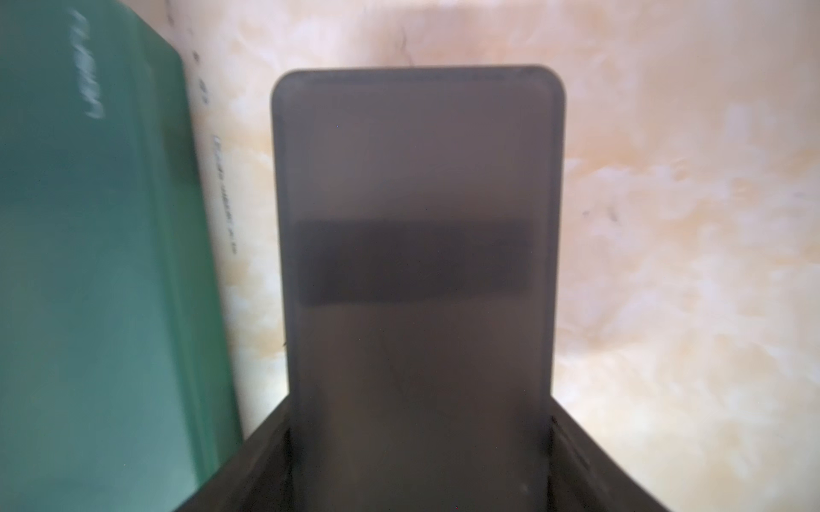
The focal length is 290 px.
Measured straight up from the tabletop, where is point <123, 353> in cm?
Its height is 2.4 centimetres.
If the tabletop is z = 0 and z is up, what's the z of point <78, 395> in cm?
It's 2.3 centimetres up.
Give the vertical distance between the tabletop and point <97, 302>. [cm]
Its height is 2.4 centimetres.
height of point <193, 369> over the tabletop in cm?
It's 2.1 centimetres up.
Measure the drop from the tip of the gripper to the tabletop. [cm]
I'd estimate 2.6 centimetres.
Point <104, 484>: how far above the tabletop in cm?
Its height is 2.3 centimetres.
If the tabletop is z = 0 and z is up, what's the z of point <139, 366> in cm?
It's 2.4 centimetres up.
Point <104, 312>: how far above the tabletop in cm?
It's 2.4 centimetres up.
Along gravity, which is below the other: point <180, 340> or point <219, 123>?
Point <219, 123> is lower.
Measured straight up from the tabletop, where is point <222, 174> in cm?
Its height is 0.0 centimetres.
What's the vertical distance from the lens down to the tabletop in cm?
It's 11.6 centimetres up.
